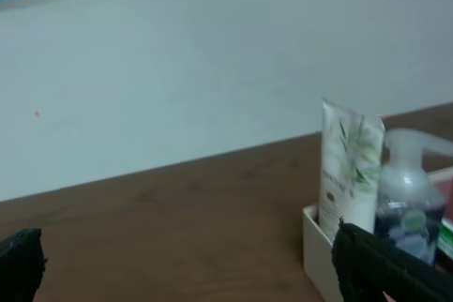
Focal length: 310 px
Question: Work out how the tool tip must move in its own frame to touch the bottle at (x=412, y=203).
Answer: The gripper should go 222 millimeters right, 115 millimeters down and 162 millimeters forward.

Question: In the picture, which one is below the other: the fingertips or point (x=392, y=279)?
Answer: In the picture, point (x=392, y=279) is below the fingertips.

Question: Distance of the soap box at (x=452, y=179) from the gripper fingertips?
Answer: Around 395 millimeters to the soap box at (x=452, y=179).

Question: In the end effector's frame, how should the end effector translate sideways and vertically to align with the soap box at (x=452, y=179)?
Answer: Move 307 millimeters right and 125 millimeters down.

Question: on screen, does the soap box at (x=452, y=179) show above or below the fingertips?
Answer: The soap box at (x=452, y=179) appears above the fingertips in the photo.

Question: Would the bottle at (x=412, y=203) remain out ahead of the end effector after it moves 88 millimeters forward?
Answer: yes

